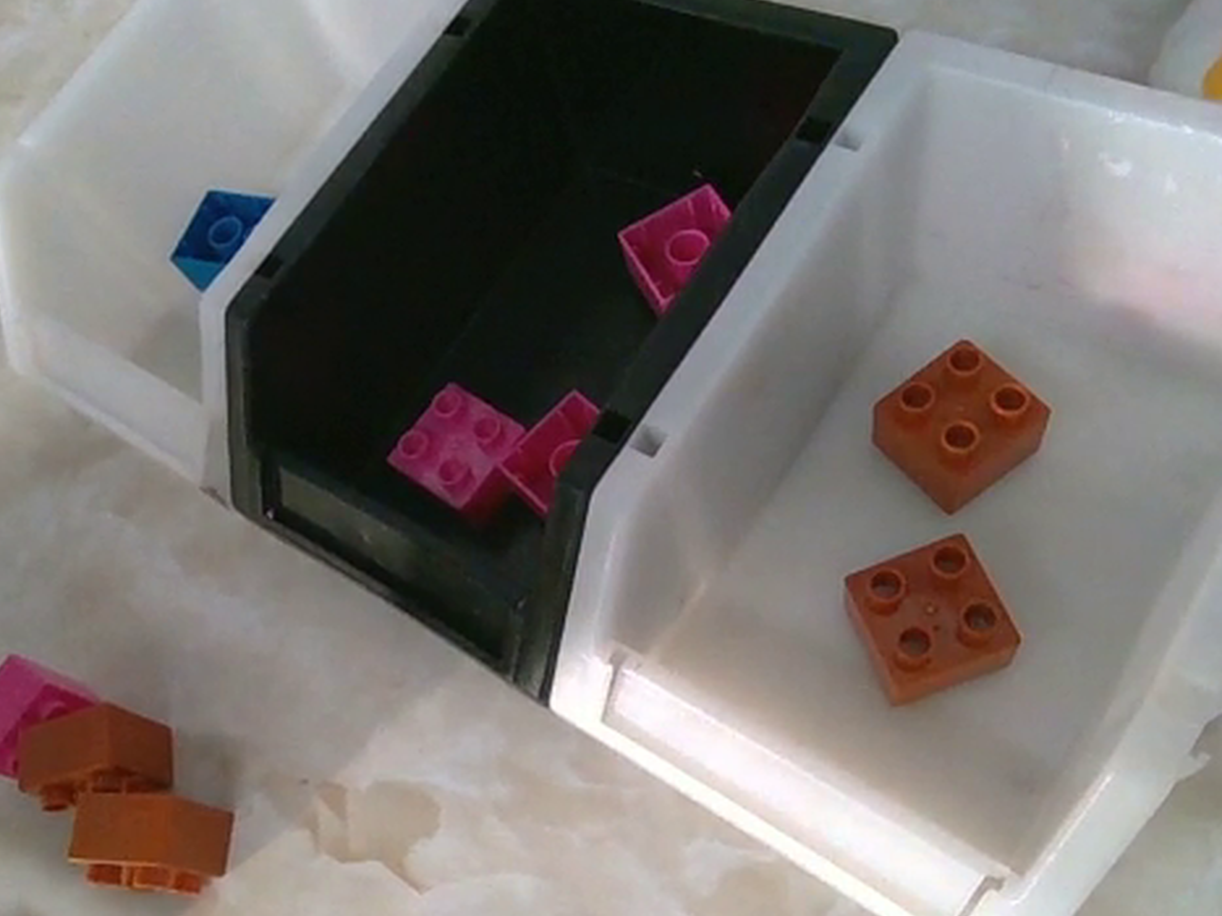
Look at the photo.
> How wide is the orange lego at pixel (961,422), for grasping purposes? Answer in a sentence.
From the image, the width of the orange lego at pixel (961,422) is estimated at 3.6 centimetres.
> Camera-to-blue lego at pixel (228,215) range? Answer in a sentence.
The blue lego at pixel (228,215) lies at roughly 36.7 centimetres from the camera.
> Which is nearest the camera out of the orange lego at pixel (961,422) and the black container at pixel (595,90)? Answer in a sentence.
Checking the orange lego at pixel (961,422) against the black container at pixel (595,90), the one with less depth is the orange lego.
